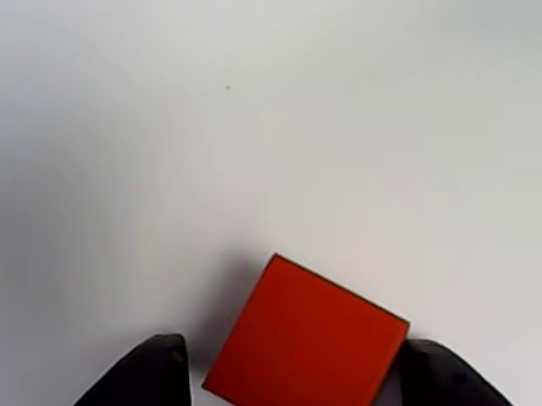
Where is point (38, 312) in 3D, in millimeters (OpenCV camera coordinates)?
(-44, 20, 123)

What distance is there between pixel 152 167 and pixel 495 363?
2.82 inches

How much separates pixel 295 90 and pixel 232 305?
4.2 centimetres

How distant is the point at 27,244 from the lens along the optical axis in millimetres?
127

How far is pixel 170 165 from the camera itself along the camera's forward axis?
0.129 metres

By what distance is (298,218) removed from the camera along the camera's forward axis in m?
0.125

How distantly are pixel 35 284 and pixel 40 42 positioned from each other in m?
0.053

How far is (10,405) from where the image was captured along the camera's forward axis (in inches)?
4.67

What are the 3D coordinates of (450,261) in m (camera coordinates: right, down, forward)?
(0.032, 0.010, 0.121)

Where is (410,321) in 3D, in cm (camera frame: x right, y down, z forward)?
(2.4, 2.0, 11.9)

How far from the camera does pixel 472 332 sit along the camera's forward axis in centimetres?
11.8

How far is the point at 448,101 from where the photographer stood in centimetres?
12.8

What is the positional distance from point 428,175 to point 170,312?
0.171 feet

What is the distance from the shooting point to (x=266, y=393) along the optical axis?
0.349ft

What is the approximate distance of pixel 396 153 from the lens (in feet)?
0.414

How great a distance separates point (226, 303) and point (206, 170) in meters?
0.025

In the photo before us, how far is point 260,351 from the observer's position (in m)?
0.108
